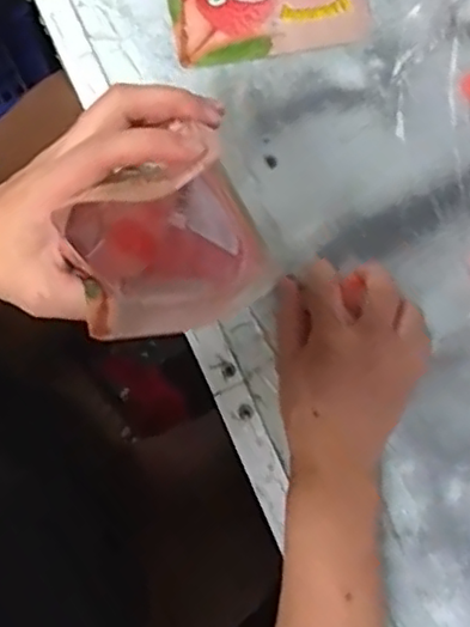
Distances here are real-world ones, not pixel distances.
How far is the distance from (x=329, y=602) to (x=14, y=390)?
260mm

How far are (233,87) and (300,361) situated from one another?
21.3cm

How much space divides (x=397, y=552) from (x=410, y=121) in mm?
307

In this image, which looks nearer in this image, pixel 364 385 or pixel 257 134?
pixel 364 385

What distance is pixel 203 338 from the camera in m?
0.528

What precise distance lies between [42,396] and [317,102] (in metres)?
0.311

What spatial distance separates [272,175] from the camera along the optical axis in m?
0.540

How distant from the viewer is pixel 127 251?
0.428 m

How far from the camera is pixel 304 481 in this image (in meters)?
0.482

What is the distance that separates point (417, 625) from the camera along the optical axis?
53.4 cm

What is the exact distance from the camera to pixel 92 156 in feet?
1.042

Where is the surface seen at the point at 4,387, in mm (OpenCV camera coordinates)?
(-174, 54, 540)

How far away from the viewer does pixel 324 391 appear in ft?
1.588

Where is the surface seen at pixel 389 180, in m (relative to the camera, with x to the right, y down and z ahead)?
(0.117, -0.103, 0.547)

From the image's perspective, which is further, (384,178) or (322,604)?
(384,178)

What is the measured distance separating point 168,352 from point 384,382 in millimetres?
681

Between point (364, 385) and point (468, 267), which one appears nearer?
point (364, 385)

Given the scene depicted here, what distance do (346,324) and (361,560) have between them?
14.0 cm

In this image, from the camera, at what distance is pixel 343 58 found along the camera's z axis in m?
0.545

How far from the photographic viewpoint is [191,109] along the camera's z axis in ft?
1.125

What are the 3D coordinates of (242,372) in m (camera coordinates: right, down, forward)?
(0.004, 0.040, 0.528)
